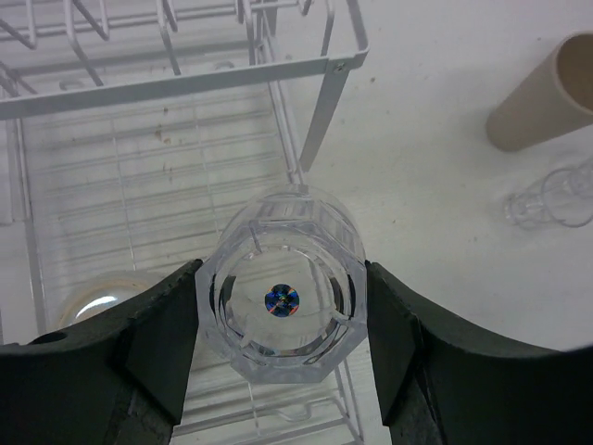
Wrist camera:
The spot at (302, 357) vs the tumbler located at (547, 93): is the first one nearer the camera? Yep
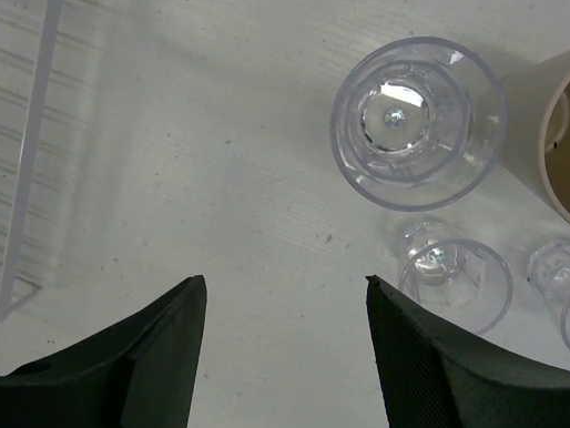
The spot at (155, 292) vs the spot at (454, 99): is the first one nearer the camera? Nope
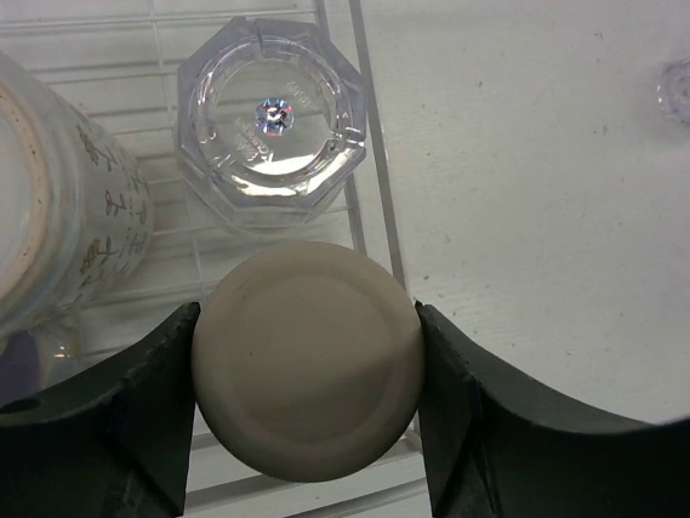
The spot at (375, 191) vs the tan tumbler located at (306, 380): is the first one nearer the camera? Nope
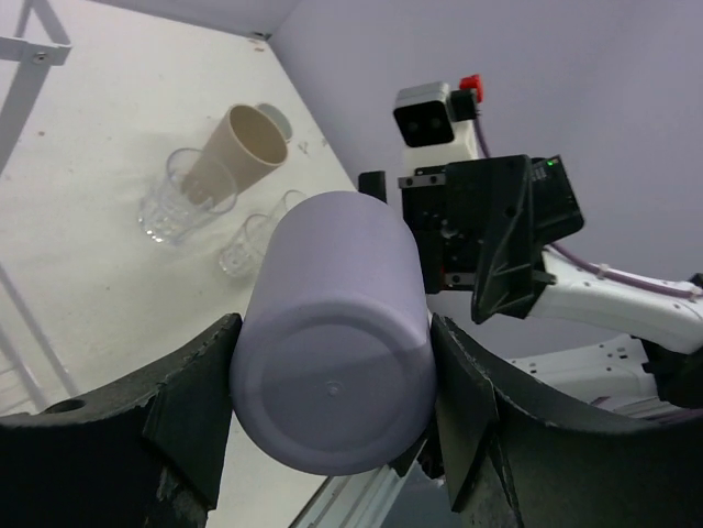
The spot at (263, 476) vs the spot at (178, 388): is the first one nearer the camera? Nope
